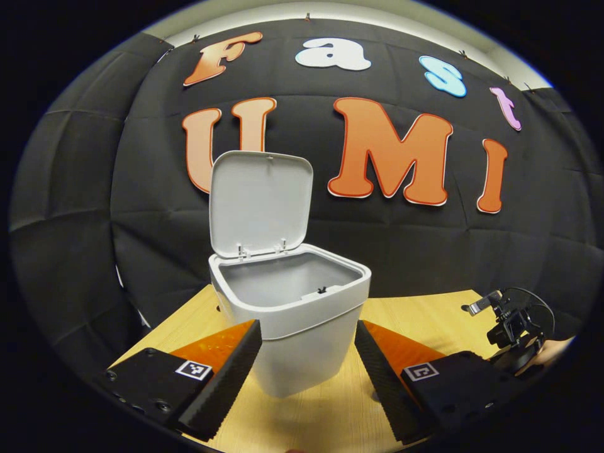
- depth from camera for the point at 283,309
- 8.0 inches
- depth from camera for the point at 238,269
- 14.5 inches
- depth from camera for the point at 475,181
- 18.1 inches
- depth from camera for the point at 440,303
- 22.0 inches
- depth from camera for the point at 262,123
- 19.0 inches
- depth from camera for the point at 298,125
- 19.0 inches
